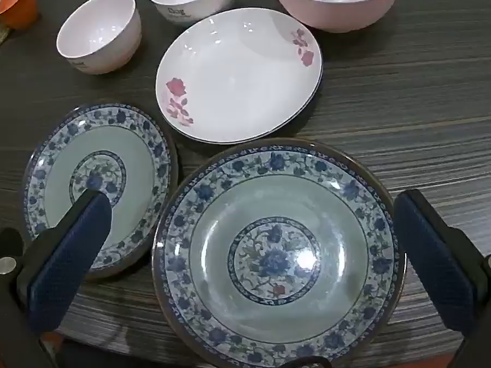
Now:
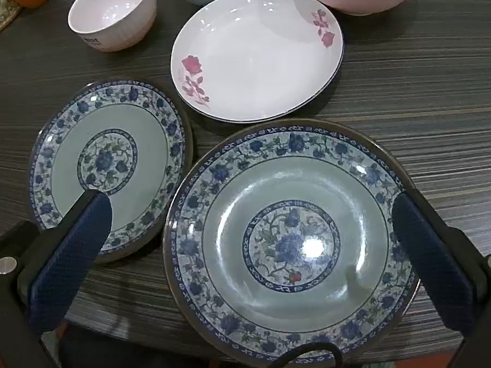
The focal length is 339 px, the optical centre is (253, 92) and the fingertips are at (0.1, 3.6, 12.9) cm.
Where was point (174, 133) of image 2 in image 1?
[160, 154]
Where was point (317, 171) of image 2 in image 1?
[298, 189]
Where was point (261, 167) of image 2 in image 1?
[243, 185]
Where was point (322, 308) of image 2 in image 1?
[306, 319]
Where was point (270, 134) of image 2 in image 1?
[252, 154]
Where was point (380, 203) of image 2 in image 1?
[360, 218]
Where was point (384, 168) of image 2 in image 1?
[363, 183]
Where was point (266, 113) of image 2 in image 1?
[248, 133]
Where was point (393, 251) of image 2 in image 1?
[374, 264]
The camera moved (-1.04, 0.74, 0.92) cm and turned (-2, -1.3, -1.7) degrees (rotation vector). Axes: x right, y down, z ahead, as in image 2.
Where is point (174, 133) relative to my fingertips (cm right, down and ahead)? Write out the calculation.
Same point in image 1: (160, 154)
Lens distortion: small
With the camera's turn undone = (160, 154) rotated by (2, 1.3, 1.7) degrees = (167, 139)
Shift in x = 167 - 174 = -7 px, too small to triangulate
Estimated depth ≈ 29.3 cm
Right of the camera ≈ -7.0 cm
Down from the camera ≈ 3.6 cm
From the fingertips = (right, down, depth) - fingertips = (-7.0, 3.6, 29.3) - (0.1, 3.6, 12.9) = (-7.1, 0.0, 16.4) cm
Would the fingertips close on that exact spot? no
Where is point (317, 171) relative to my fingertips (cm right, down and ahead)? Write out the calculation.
Same point in image 1: (298, 189)
Lens distortion: too large to triangulate
Estimated depth ≈ 25.2 cm
Right of the camera ≈ 4.9 cm
Down from the camera ≈ 6.1 cm
From the fingertips = (right, down, depth) - fingertips = (4.9, 6.1, 25.2) - (0.1, 3.6, 12.9) = (4.8, 2.5, 12.3) cm
Would the fingertips close on that exact spot? no
